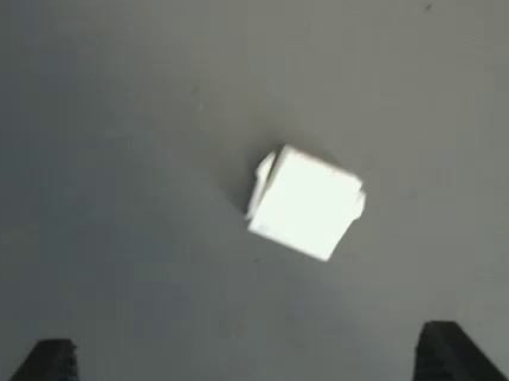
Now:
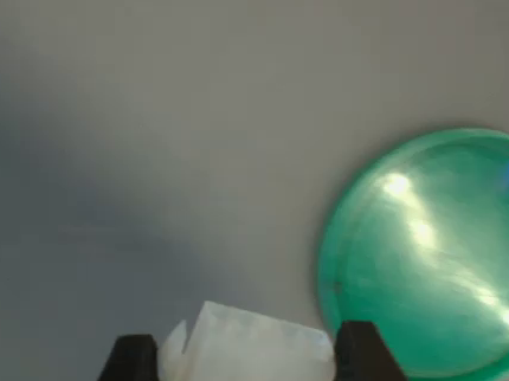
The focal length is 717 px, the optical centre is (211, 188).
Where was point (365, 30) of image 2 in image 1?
out of view
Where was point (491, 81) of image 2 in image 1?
out of view
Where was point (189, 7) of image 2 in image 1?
out of view
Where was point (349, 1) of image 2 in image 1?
out of view
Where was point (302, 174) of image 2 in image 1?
out of view
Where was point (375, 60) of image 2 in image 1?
out of view
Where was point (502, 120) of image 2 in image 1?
out of view
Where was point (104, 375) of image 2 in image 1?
on the gripper
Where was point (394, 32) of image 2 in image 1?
out of view
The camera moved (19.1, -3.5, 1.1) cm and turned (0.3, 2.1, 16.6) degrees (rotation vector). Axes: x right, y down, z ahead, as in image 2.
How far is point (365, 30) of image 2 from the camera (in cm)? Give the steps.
Same point in image 1: out of view, so can't triangulate
Depth ≈ 21.8 cm
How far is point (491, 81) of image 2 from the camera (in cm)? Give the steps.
Same point in image 1: out of view, so can't triangulate
Depth ≈ 22.8 cm
